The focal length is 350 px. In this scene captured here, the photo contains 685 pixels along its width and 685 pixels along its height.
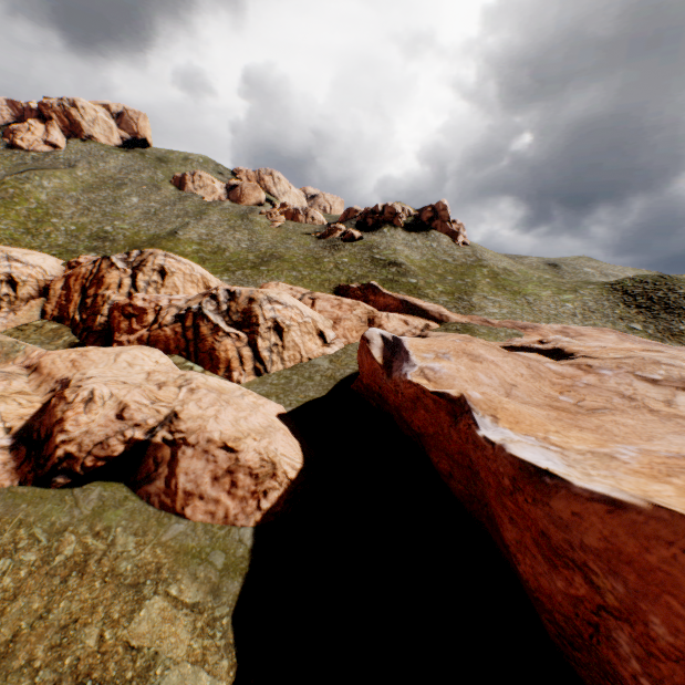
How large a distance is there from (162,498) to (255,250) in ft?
181

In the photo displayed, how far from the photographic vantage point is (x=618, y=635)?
8.01 meters

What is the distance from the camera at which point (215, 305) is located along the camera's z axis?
30259 millimetres

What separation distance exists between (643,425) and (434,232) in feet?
219

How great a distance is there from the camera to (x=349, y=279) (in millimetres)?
54170

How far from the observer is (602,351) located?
22.2 metres

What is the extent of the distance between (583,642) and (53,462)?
72.2 feet

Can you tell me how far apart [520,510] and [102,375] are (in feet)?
75.5

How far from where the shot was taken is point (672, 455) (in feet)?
32.7

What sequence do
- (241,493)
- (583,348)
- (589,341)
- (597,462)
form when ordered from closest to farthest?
(597,462), (241,493), (583,348), (589,341)

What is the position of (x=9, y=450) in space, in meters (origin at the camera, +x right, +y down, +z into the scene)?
(-16.87, 5.48, 17.89)

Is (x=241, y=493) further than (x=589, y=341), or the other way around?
(x=589, y=341)

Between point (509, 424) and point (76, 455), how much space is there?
776 inches

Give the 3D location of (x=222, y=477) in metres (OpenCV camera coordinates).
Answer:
(-5.76, 6.49, 17.07)

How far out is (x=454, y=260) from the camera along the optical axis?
6380cm

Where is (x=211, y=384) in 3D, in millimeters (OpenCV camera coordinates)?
(-8323, 2658, 22538)

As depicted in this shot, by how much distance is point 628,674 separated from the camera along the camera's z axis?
7.96 m

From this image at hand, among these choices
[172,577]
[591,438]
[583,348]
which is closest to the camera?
[591,438]

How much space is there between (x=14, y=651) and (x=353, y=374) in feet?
73.3

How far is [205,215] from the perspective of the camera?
77.9 metres

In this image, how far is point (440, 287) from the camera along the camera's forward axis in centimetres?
5077

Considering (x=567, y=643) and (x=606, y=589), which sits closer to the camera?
(x=606, y=589)

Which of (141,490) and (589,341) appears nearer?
(141,490)
